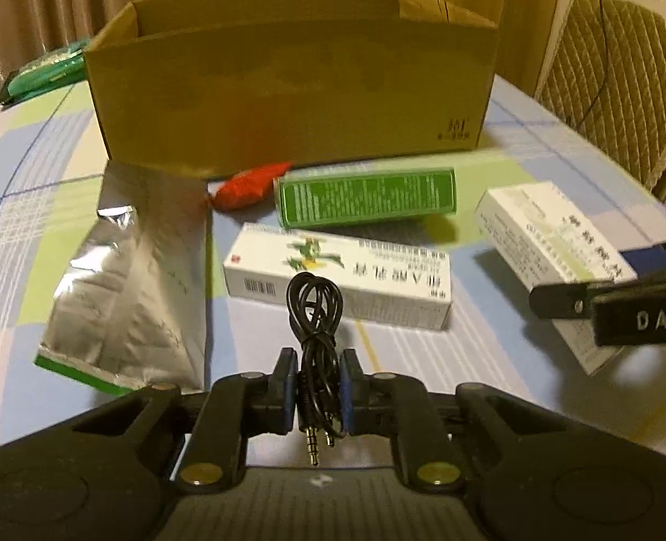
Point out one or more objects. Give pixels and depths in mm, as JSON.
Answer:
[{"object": "barcode", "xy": [260, 286], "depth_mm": 226}, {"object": "small red packet", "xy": [246, 190], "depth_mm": 274}]

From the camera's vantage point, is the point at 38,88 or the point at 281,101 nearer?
the point at 281,101

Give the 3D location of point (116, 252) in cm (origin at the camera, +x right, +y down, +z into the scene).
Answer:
(-10.5, -0.9, 18.0)

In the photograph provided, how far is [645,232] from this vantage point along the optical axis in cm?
31.3

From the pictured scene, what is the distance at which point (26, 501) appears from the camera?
0.04 meters

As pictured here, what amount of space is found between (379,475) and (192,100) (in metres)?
0.27

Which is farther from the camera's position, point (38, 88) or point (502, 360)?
point (38, 88)

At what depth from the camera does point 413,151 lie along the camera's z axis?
0.35 meters

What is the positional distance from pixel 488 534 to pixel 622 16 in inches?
40.25

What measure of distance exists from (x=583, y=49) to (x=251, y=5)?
0.80 meters

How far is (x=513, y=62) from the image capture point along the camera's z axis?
0.90m

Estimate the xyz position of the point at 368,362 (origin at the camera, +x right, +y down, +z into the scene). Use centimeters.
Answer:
(1.9, 4.8, 21.1)

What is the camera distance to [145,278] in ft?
0.61

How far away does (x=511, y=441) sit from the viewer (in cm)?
6.8

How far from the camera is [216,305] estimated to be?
0.23 metres

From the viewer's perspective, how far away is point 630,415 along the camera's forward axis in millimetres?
189

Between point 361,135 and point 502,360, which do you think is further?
point 361,135

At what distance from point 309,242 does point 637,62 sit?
87.9 centimetres
